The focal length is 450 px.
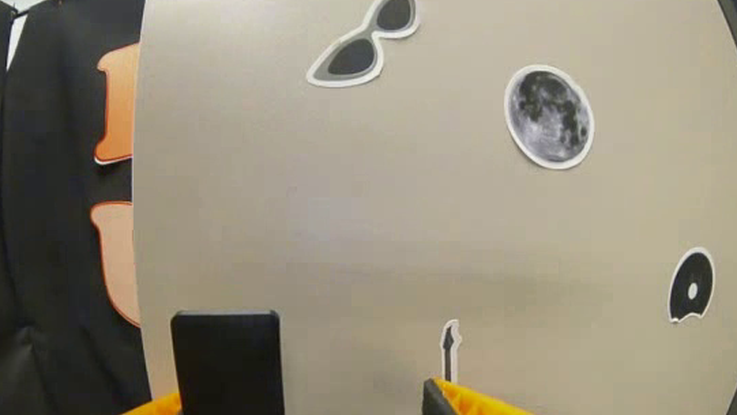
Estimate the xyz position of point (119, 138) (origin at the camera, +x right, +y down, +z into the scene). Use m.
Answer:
(-0.494, -0.161, 0.783)

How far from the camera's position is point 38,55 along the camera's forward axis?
0.809 m

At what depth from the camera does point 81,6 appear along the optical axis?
0.835m

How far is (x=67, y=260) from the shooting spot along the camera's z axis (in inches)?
31.19

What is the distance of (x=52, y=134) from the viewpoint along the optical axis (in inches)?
31.38

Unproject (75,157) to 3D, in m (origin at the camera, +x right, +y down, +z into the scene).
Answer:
(-0.616, -0.123, 0.795)

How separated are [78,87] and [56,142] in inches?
5.87

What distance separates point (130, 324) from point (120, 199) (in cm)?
29.0

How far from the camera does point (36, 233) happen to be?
2.524 ft

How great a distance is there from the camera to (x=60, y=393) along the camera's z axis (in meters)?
0.736

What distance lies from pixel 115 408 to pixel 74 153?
0.669m

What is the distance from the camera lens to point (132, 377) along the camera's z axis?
774 millimetres

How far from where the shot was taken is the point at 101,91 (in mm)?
799

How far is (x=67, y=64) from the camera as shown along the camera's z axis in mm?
815

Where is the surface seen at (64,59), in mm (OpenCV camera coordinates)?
(-702, -405, 817)
